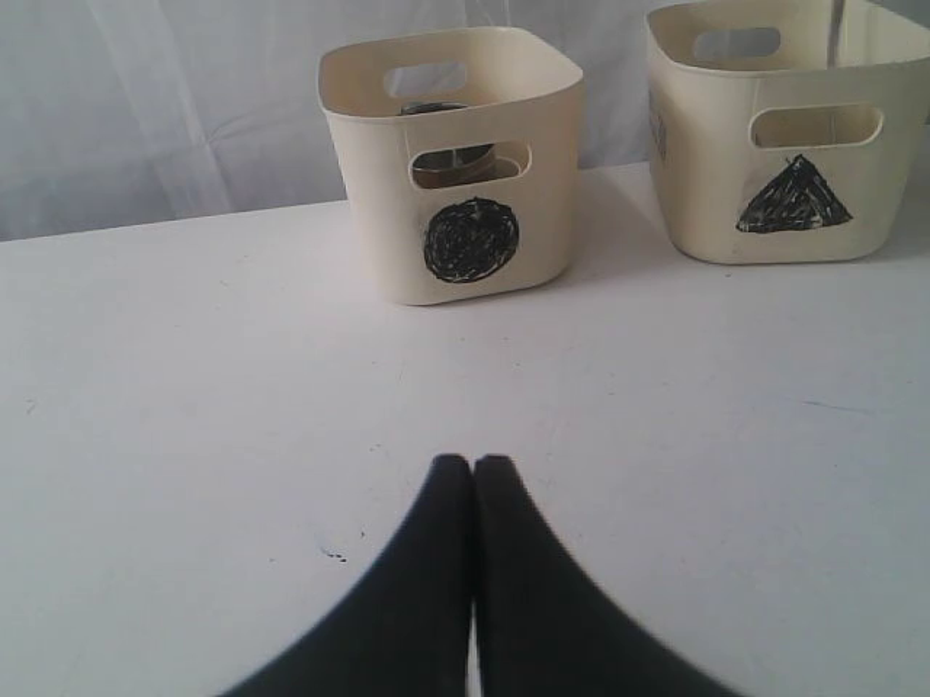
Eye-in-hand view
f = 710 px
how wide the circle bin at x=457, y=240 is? 15.8 centimeters
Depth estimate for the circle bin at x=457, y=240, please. 48.8 centimeters
